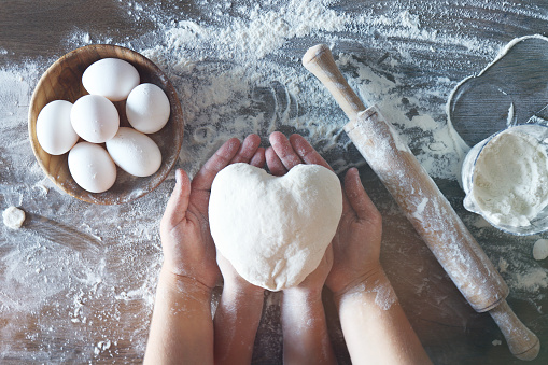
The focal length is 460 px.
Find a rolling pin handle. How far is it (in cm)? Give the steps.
Pixel: (332, 79)
Endpoints: (310, 47), (356, 114)
Span in the image = √((356 - 310)² + (114 - 47)²) = 81 px
True span ≈ 8.2 cm
Distance from the camera = focal length × true span / span in the image = 460 × 8.2 / 81 = 46.6 cm
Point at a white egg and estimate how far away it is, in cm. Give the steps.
Pixel: (111, 79)
Endpoints: (82, 79), (139, 79)
Span in the image = 139 - 82 = 57 px
True span ≈ 5.7 cm
Distance from the camera = focal length × true span / span in the image = 460 × 5.7 / 57 = 46.0 cm
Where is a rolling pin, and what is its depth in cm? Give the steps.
Pixel: (423, 206)
Endpoints: (309, 48), (535, 356)
Span in the image = √((535 - 309)² + (356 - 48)²) = 382 px
True span ≈ 39.0 cm
Distance from the camera = focal length × true span / span in the image = 460 × 39.0 / 382 = 47.0 cm
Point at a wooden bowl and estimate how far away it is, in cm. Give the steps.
Pixel: (74, 89)
Endpoints: (62, 56), (149, 192)
Span in the image = √((149 - 62)² + (192 - 56)²) = 161 px
True span ≈ 16.8 cm
Distance from the camera = focal length × true span / span in the image = 460 × 16.8 / 161 = 48.0 cm
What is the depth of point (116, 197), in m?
0.490
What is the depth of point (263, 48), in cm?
51.9
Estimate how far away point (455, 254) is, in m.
0.473
